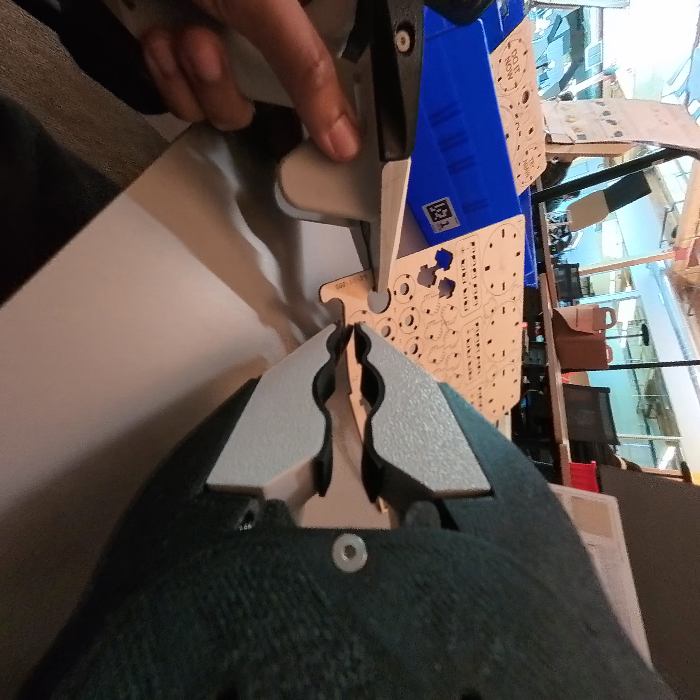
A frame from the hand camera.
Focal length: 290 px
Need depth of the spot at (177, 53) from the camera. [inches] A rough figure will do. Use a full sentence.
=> The estimated depth of the spot at (177, 53) from the camera is 4 inches.
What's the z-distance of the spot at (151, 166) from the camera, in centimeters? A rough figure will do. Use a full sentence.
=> The camera sees the spot at (151, 166) at a depth of 12 centimeters.
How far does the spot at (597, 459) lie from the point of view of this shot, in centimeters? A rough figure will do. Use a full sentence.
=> From the viewpoint of this photo, the spot at (597, 459) is 227 centimeters away.
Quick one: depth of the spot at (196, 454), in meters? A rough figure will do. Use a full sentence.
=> Seen from the camera, the spot at (196, 454) lies at a depth of 0.07 meters.
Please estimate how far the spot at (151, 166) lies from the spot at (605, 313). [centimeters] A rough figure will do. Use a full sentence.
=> The actual distance between the spot at (151, 166) and the spot at (605, 313) is close to 250 centimeters.
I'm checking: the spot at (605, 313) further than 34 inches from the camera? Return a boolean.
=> true
